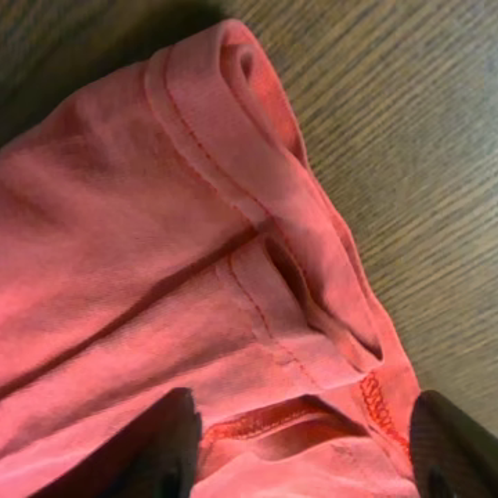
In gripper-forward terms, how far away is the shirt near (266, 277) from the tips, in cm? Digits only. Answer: 3.3
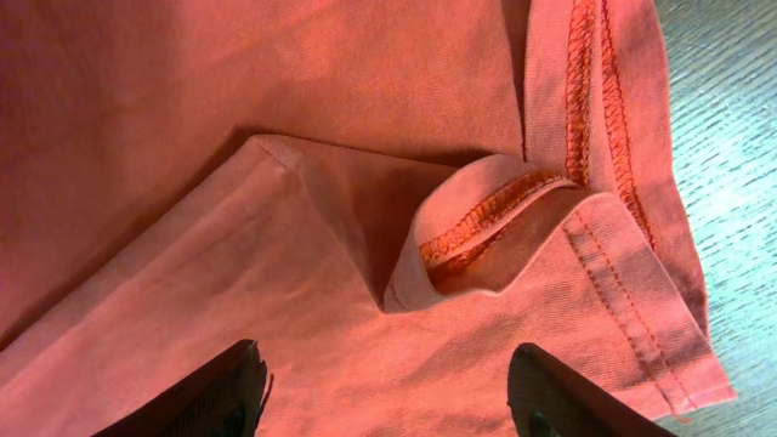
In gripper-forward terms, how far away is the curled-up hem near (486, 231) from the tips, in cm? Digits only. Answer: 3.3
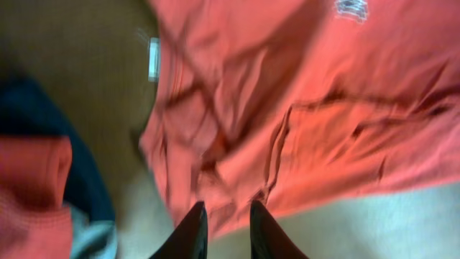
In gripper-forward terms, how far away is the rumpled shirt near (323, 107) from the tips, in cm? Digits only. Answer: 15.0
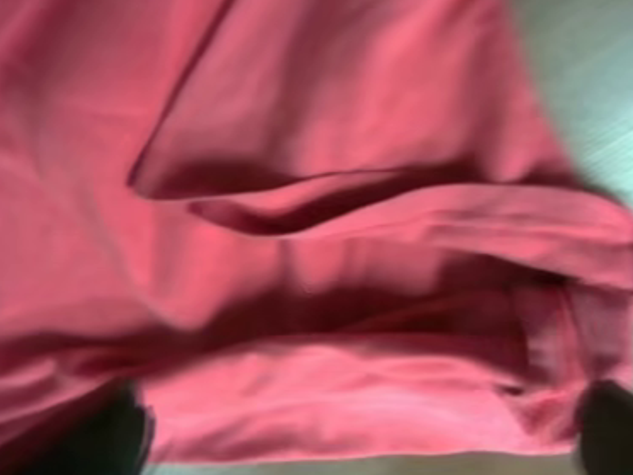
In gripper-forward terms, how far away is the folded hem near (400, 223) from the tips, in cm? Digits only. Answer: 13.8
